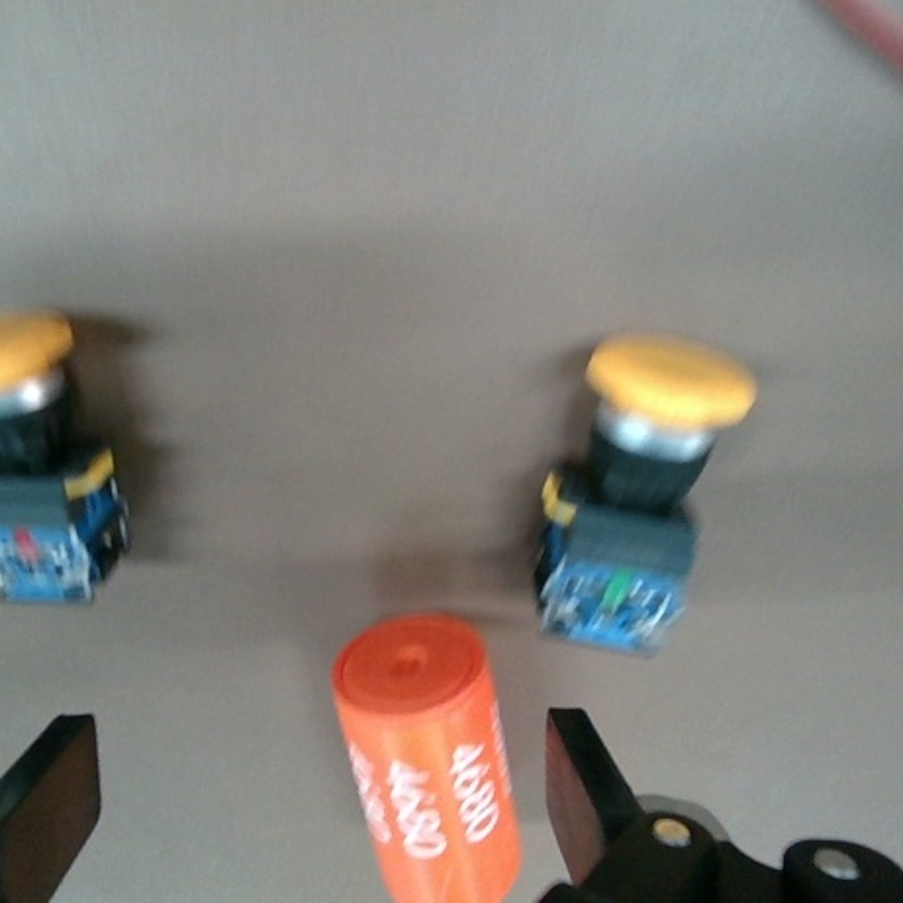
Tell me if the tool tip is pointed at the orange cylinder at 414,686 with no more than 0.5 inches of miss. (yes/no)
No
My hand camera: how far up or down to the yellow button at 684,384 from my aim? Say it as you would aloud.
Up three inches
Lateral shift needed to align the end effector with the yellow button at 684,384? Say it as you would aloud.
Right three inches
